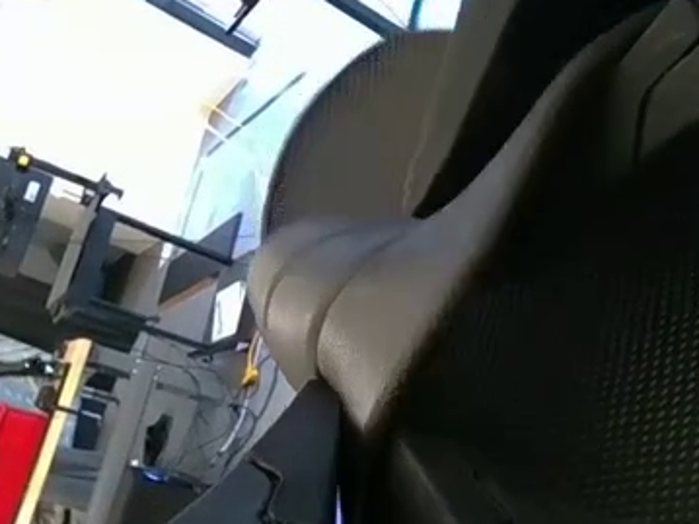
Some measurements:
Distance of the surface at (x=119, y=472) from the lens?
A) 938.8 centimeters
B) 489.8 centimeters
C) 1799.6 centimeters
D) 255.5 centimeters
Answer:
D) 255.5 centimeters
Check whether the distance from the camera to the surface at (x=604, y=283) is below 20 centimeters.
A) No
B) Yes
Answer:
B) Yes
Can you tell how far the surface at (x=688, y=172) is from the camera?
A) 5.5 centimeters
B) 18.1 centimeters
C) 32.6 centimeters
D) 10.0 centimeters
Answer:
D) 10.0 centimeters
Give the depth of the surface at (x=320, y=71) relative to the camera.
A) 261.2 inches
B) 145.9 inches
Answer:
B) 145.9 inches
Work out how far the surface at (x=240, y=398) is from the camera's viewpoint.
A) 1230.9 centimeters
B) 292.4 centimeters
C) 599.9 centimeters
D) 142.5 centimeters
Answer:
B) 292.4 centimeters
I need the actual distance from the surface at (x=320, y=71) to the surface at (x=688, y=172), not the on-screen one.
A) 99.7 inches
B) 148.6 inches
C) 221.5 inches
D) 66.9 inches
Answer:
B) 148.6 inches
